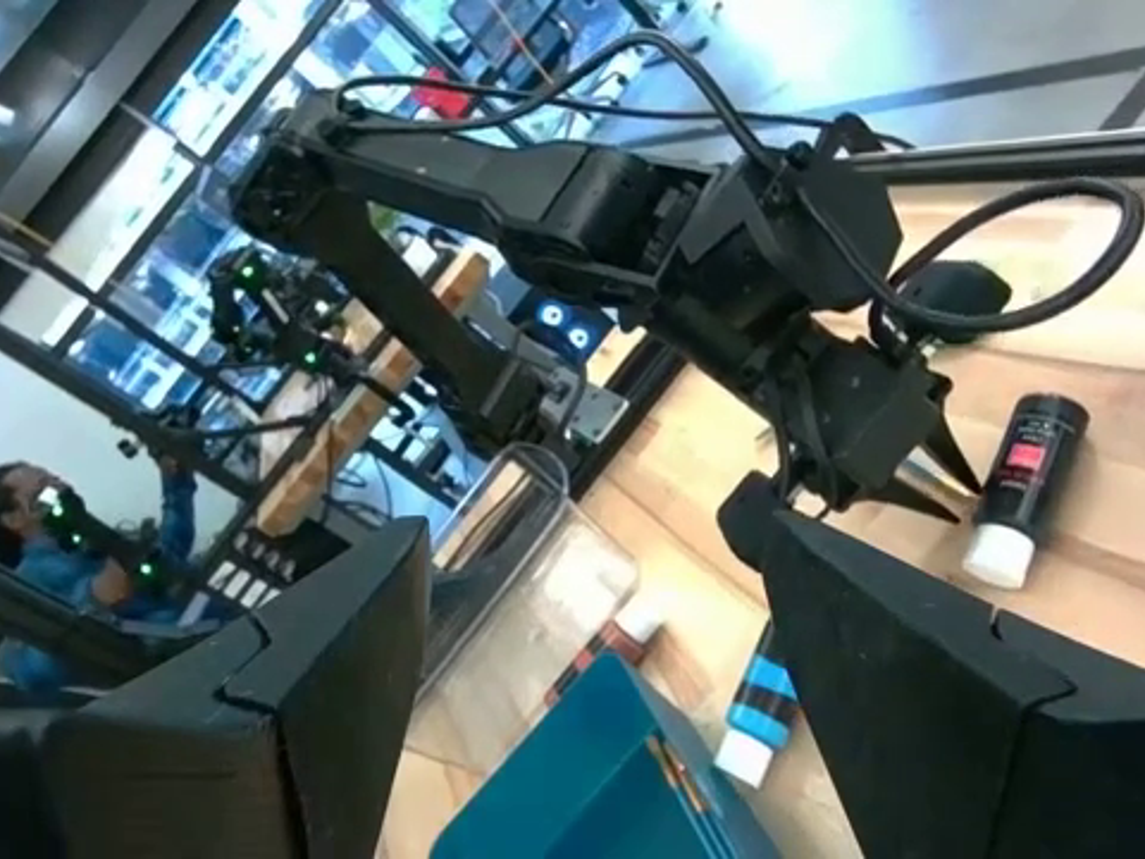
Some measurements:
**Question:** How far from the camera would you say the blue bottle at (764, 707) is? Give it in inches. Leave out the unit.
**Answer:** 16.3

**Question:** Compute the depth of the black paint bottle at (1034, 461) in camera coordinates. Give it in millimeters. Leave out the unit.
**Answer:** 380

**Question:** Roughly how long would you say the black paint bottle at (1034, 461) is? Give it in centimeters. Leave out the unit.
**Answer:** 10.3

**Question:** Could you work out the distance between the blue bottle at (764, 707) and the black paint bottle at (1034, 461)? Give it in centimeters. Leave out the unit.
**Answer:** 18.4

